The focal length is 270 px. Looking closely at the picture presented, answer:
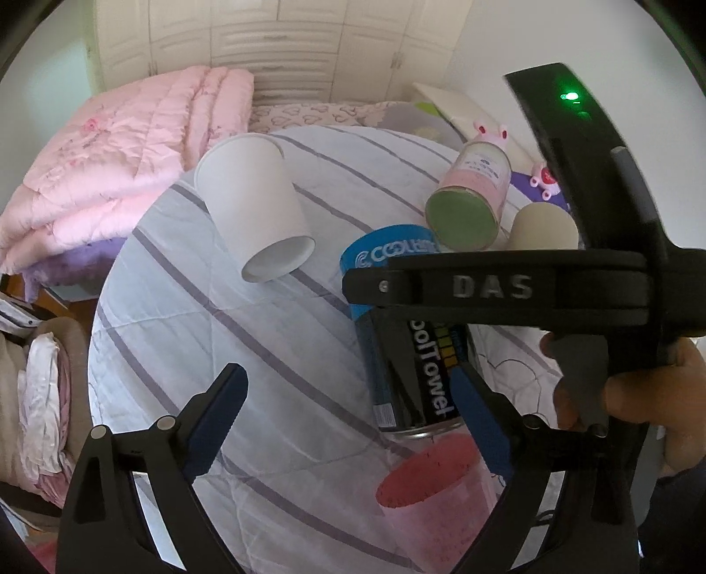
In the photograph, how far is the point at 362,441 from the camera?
0.474ft

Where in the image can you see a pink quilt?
[124,155]

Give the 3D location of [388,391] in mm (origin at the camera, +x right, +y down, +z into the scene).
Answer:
(19, 47, 120)

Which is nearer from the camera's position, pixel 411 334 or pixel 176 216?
pixel 411 334

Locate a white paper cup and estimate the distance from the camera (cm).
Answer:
[256,212], 14.6 cm

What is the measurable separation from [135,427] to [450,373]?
0.18 meters

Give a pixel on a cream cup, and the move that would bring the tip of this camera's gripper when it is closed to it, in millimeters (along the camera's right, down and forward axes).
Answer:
(545, 230), offset (171, -86, 55)

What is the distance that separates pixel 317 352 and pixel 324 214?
11.6 cm

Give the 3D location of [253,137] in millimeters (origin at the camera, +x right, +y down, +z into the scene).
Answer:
(-64, -104, 157)

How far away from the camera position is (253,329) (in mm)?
166

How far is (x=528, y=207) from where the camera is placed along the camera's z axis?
0.701 ft

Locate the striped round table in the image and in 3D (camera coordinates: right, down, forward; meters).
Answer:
(185, 318), at (-0.108, 0.019, 0.159)

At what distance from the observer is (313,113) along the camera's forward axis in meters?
1.11

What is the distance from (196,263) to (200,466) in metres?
0.15

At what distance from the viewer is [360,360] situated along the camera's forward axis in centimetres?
17.0

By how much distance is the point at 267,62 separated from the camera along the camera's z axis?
1158mm

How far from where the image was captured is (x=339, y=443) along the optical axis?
142 millimetres

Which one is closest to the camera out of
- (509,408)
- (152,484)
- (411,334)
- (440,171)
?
(152,484)

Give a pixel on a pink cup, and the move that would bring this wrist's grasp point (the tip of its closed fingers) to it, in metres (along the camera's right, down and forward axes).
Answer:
(435, 490), offset (0.040, 0.055, -0.038)

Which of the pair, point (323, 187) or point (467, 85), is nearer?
point (323, 187)

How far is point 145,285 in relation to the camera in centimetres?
16.2

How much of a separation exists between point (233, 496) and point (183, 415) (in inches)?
3.46
